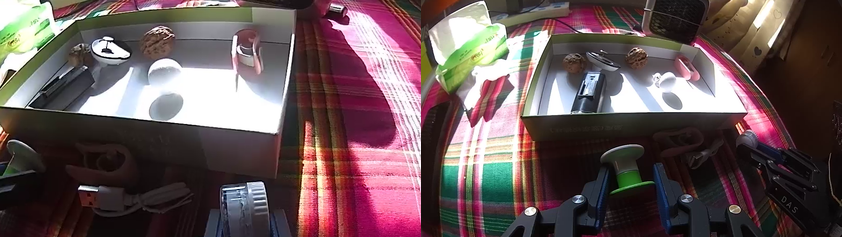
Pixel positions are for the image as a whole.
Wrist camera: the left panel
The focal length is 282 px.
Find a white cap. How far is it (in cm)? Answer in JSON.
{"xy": [244, 214], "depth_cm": 10.6}
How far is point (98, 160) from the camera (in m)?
0.149
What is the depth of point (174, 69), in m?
0.187
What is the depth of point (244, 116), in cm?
18.0
